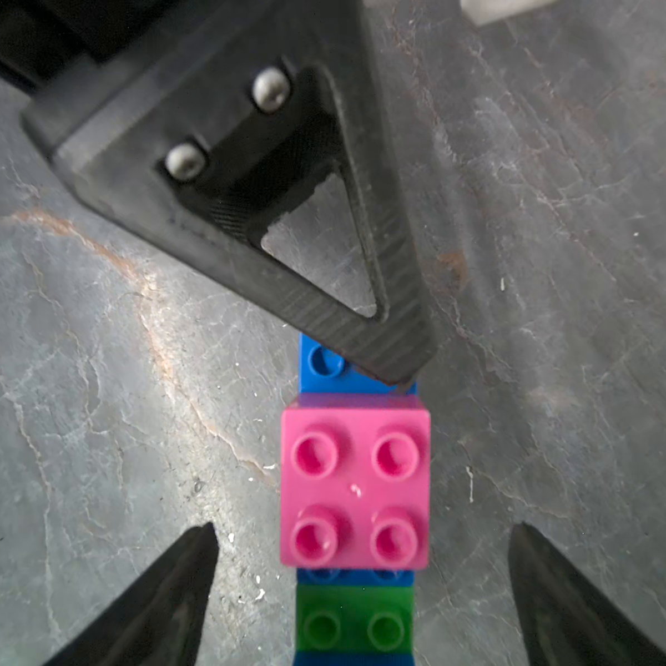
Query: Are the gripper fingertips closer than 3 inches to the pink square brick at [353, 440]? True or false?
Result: true
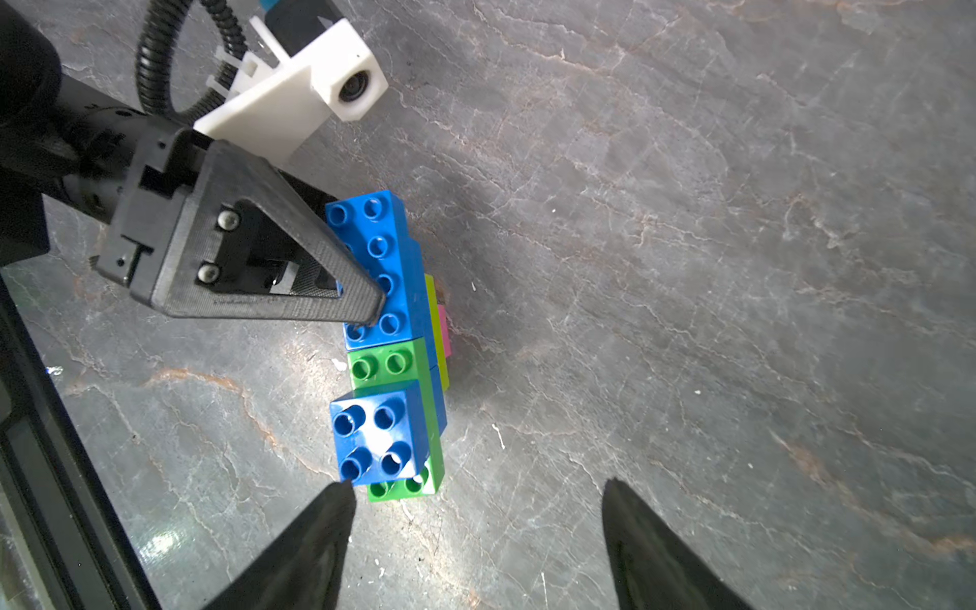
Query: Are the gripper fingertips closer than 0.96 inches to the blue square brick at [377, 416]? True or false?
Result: false
